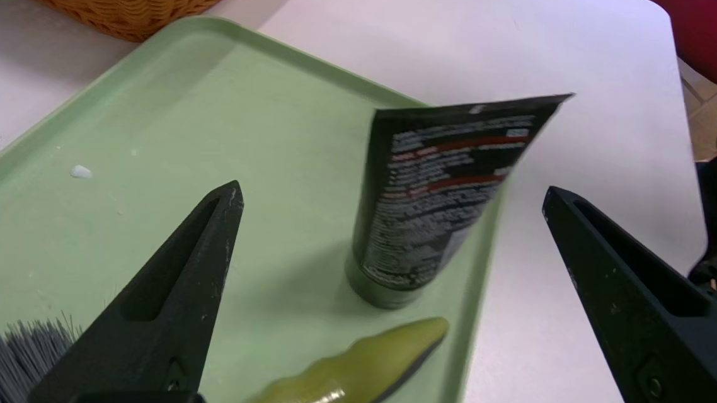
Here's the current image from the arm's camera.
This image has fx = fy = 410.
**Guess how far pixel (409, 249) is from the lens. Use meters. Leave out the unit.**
0.174

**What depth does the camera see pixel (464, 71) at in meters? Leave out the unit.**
0.357

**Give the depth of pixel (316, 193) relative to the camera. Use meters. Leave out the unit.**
0.252

